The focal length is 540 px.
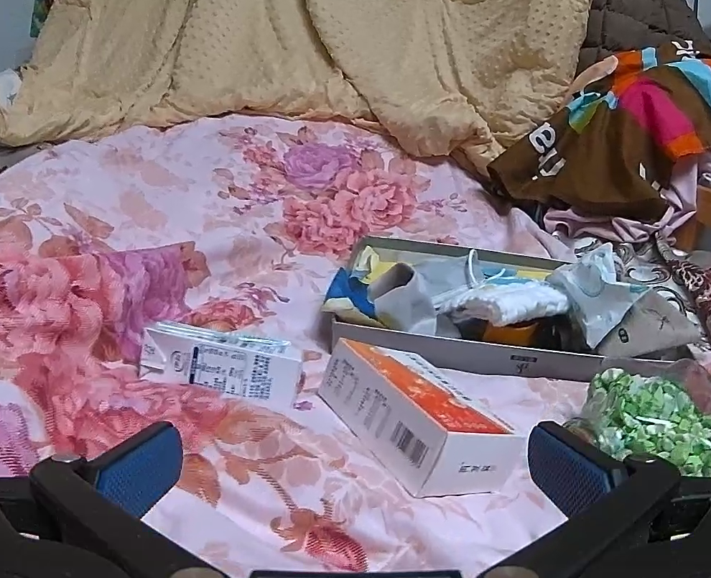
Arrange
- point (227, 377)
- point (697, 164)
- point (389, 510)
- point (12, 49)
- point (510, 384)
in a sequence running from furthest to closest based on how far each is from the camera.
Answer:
point (12, 49) > point (697, 164) > point (510, 384) > point (227, 377) > point (389, 510)

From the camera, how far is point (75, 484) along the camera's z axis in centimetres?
8.0

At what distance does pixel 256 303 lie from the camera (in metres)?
0.50

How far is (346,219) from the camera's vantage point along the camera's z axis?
0.80 m

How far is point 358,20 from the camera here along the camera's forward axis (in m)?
1.05

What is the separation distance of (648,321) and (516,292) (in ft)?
0.45

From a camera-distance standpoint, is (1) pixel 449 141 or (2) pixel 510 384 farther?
(1) pixel 449 141

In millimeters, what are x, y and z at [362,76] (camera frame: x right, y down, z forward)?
(13, -406, 973)

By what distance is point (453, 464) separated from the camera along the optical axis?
0.940 feet

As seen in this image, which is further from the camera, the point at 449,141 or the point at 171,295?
the point at 449,141

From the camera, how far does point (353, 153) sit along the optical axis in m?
0.90

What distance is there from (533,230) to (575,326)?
1.210ft

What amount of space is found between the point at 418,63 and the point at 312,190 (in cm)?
46.0

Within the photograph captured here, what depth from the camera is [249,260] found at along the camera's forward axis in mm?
578

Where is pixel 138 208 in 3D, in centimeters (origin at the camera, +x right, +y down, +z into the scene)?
(-24.0, -9.0, 56.0)

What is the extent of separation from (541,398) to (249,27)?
0.90m

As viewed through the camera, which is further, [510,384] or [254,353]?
[510,384]

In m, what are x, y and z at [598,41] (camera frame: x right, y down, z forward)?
(0.486, -0.497, 0.916)

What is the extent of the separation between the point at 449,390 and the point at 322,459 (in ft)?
0.40

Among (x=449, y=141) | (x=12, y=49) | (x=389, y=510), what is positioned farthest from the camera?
(x=12, y=49)

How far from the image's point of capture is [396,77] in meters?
1.02

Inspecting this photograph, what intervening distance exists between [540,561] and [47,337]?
0.32 m

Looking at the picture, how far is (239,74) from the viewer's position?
91.5 cm
